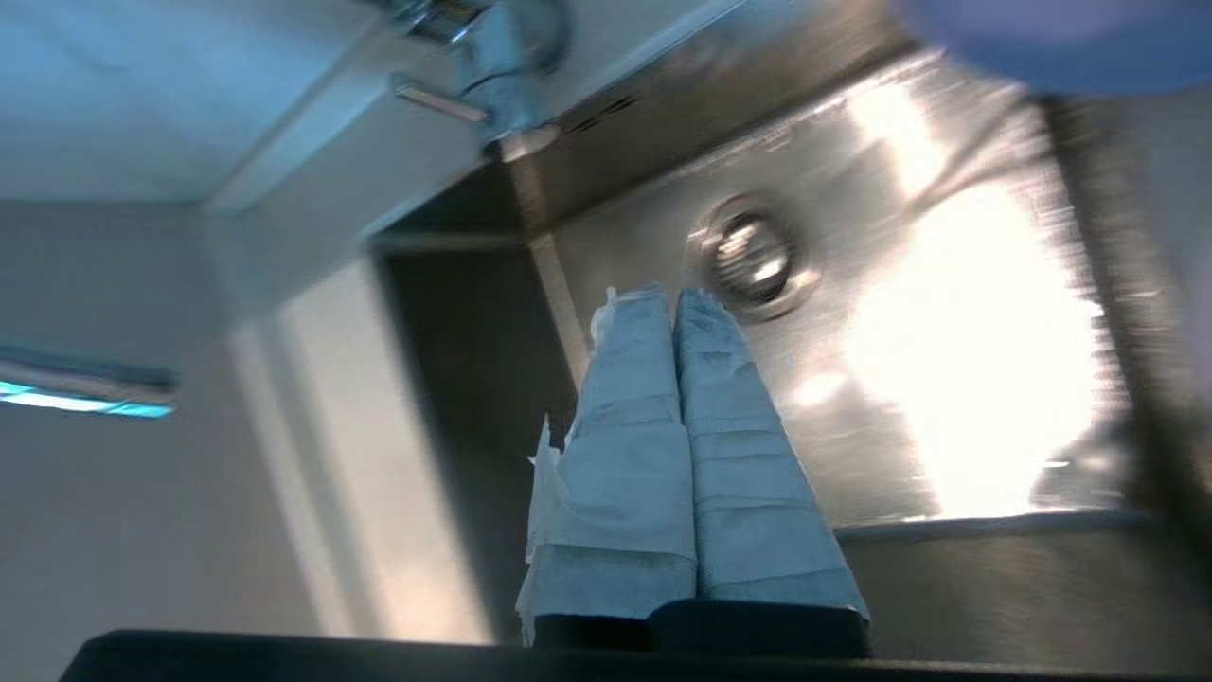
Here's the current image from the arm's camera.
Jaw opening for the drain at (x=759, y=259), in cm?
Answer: Approximately 9.7 centimeters.
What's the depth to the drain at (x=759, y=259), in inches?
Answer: Estimated at 22.4 inches.
